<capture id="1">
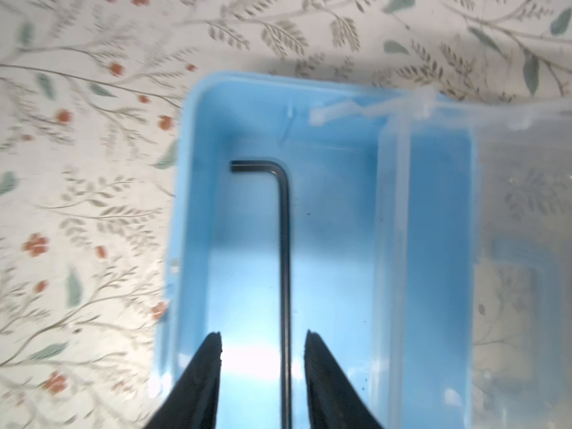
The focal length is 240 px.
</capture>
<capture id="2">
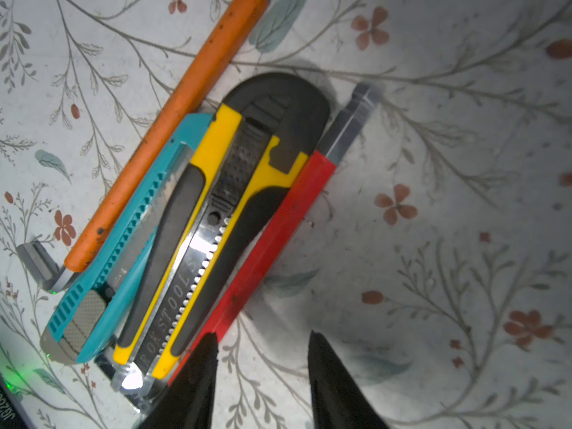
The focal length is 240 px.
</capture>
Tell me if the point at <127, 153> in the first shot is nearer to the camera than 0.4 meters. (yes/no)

yes

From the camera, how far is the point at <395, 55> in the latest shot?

0.091 meters, roughly.

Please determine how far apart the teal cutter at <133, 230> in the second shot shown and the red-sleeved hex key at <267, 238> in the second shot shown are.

The distance is about 0.069 meters.

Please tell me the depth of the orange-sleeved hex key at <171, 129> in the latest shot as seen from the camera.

Roughly 0.103 meters.

